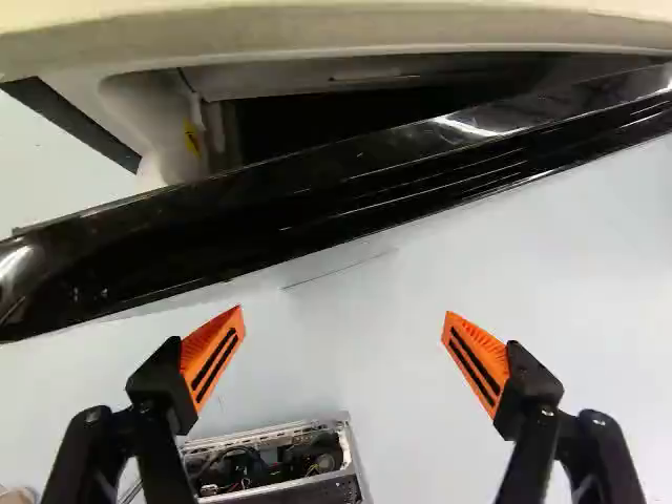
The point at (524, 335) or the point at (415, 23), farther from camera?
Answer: point at (524, 335)
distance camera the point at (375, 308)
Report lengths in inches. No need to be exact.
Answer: 35
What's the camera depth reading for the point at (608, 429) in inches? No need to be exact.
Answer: 4
